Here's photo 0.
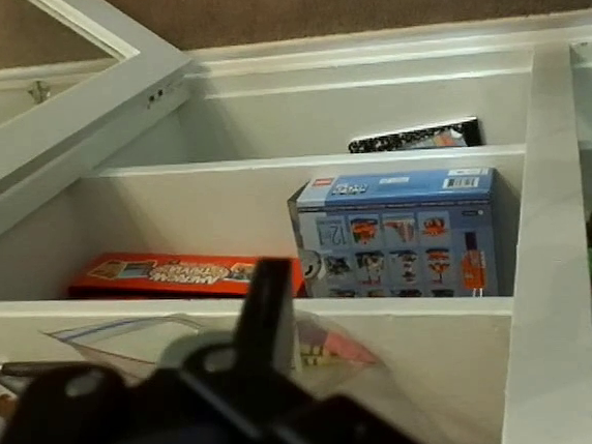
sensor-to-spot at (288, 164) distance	32.2 inches
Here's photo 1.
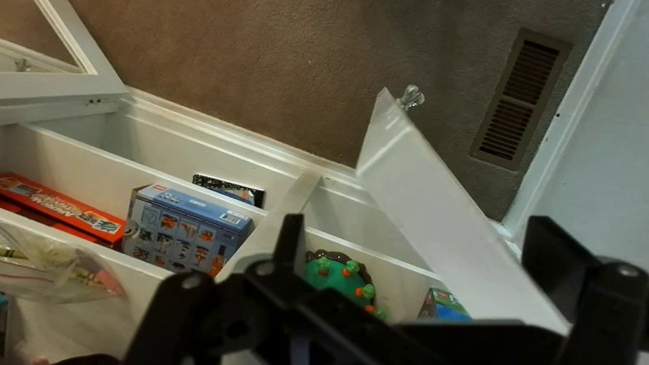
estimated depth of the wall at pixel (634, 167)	28.6 inches
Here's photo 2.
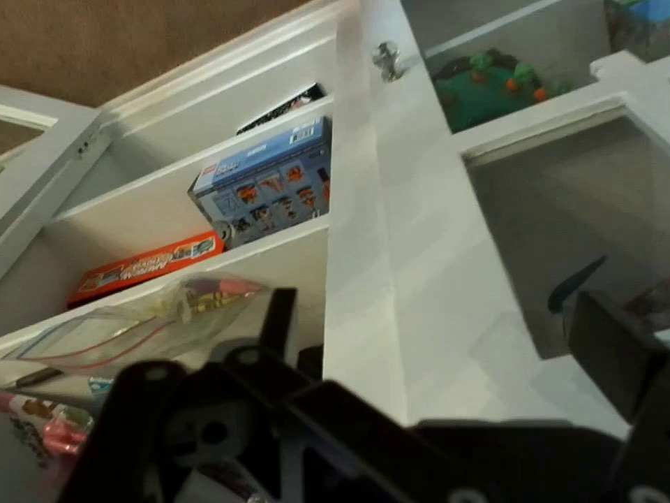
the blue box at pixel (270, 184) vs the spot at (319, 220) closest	the spot at (319, 220)
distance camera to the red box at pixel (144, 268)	30.6 inches
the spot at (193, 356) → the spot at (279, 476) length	17.7 inches
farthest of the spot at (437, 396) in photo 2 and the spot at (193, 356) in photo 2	the spot at (193, 356) in photo 2
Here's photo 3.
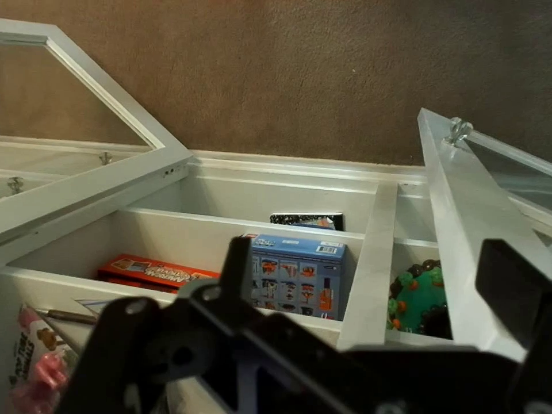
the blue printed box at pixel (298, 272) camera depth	28.6 inches
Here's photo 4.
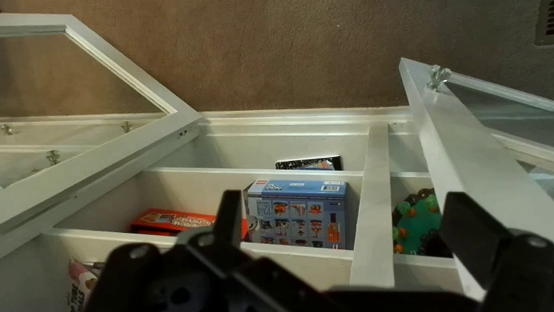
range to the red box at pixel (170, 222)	32.6 inches
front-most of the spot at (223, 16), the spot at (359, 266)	the spot at (359, 266)
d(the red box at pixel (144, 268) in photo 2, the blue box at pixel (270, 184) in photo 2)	10.1 inches
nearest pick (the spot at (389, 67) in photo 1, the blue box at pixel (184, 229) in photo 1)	the blue box at pixel (184, 229) in photo 1
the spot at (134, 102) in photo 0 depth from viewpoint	39.0 inches
